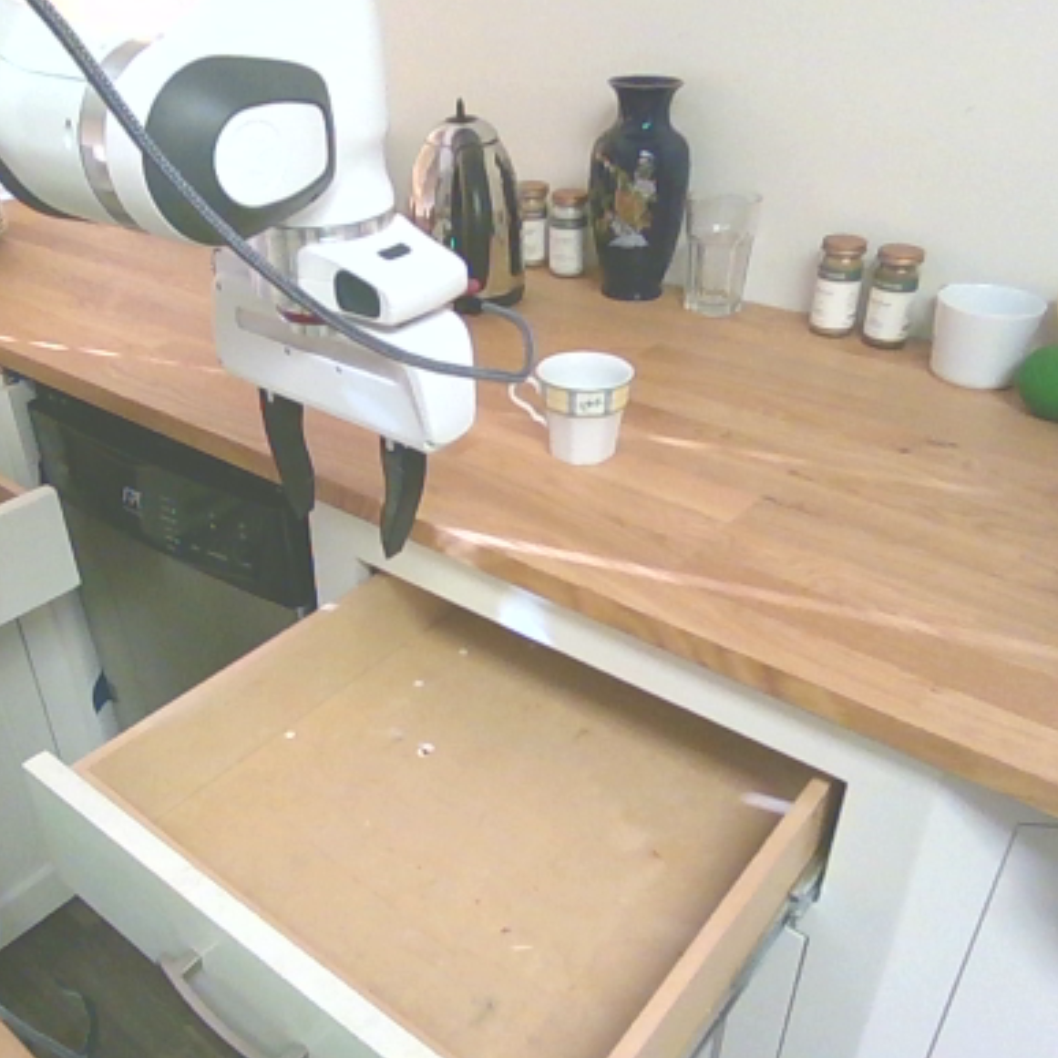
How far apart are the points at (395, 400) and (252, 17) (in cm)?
21.0
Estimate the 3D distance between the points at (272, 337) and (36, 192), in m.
0.164
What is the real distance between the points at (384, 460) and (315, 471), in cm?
9.8
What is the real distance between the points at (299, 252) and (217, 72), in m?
0.120
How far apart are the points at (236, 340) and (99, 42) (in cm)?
21.2
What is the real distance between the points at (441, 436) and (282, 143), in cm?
18.1
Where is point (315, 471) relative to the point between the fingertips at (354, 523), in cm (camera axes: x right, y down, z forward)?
-2.8, -3.7, 1.2
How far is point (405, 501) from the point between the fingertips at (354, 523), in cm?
6.6
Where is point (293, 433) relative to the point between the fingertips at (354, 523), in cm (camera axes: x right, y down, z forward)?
-3.9, -6.0, -1.7
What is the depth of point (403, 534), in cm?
70.0
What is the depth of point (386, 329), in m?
0.588
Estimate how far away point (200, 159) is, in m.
0.482
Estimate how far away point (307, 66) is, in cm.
51.9
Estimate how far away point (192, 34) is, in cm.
49.5
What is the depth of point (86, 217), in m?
0.551
